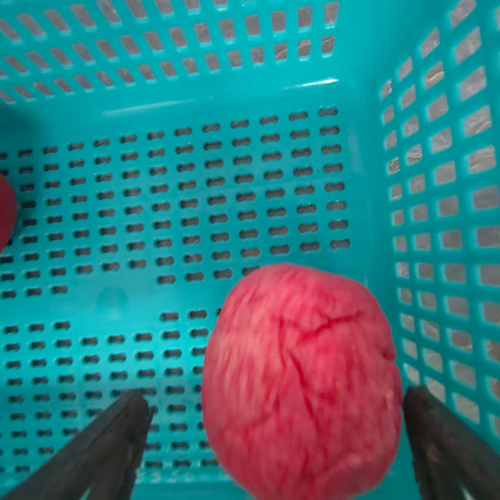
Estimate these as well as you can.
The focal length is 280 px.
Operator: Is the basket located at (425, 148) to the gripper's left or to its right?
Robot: right
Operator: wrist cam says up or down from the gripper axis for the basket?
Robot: up
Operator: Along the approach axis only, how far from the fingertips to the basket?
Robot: 1.7 inches
